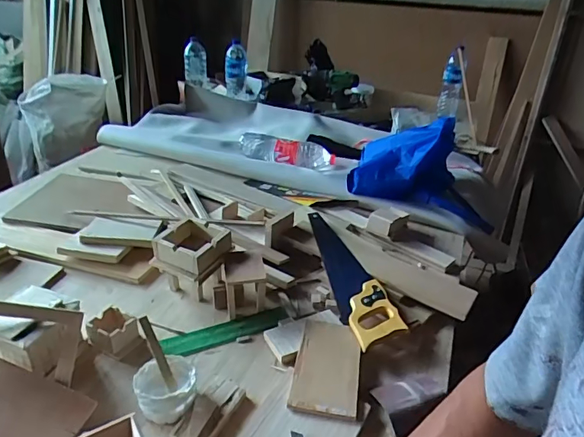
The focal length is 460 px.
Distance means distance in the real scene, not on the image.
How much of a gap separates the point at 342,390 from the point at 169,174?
0.874m

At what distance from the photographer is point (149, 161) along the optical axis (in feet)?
4.900

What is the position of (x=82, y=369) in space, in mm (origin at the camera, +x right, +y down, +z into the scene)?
(-350, 253, 769)

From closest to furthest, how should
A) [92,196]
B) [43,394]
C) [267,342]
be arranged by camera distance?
[43,394]
[267,342]
[92,196]

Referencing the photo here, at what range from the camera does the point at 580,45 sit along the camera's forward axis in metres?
2.365

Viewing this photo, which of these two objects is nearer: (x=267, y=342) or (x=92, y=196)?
(x=267, y=342)

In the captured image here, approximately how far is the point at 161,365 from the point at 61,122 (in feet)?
7.681

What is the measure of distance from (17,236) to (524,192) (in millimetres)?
2371

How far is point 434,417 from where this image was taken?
0.401m

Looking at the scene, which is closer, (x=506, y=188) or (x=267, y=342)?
(x=267, y=342)

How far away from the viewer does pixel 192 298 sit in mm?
934

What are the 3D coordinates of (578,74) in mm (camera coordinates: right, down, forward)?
(1490, -752, 2391)

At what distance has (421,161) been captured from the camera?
1250 mm

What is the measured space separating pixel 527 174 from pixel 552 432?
8.502ft

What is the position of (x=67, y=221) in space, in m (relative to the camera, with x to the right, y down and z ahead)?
(-0.564, 0.007, 1.154)

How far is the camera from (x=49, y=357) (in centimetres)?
73.8

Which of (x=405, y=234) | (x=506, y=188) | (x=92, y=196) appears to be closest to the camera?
(x=405, y=234)

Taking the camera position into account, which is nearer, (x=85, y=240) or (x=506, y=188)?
(x=85, y=240)

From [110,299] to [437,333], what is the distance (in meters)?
0.646

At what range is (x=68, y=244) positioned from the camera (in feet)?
3.304

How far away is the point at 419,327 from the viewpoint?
2.860ft

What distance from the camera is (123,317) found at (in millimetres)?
826

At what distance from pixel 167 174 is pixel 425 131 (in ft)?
2.466
